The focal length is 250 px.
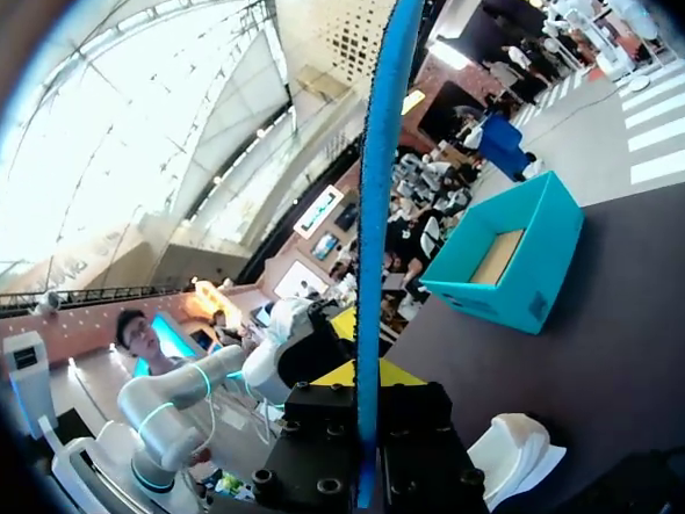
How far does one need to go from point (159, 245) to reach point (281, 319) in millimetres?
5839

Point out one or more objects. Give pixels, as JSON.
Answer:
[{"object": "insole", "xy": [381, 217]}]

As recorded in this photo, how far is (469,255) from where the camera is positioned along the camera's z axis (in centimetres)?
68.0

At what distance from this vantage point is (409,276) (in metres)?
2.085

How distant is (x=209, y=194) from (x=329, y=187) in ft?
12.272

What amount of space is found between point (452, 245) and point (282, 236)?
7.396 m

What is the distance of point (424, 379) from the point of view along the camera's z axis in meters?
0.546

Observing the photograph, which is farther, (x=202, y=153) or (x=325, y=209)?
(x=325, y=209)

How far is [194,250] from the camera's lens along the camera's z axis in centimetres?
557.2

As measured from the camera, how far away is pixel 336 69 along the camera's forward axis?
5373 mm

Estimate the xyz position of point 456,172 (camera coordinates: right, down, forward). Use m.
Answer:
(2.258, -1.752, 4.349)

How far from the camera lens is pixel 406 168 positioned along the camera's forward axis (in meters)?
4.299

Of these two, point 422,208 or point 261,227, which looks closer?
point 422,208

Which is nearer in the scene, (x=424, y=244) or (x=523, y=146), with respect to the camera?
(x=424, y=244)

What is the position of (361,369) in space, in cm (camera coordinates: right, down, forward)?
(0.5, 3.3, 6.7)

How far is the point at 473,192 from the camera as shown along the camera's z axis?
160.48 inches

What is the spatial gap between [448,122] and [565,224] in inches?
267.46

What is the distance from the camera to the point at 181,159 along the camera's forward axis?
3939mm
